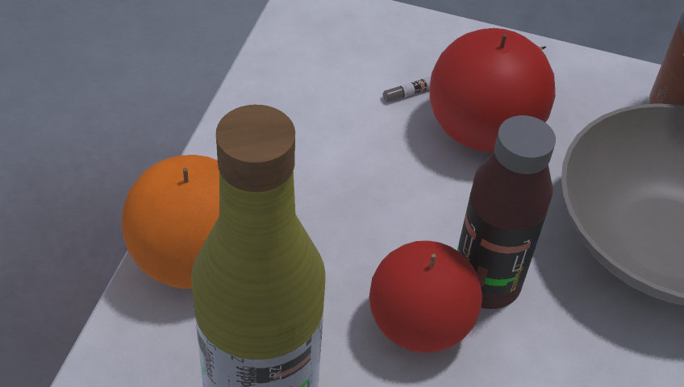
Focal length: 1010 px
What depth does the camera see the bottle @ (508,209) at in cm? Approximately 54.3cm.
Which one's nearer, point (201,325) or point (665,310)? Point (201,325).
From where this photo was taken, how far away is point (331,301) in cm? Approximately 61.2cm.
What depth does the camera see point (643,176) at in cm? Approximately 67.8cm.
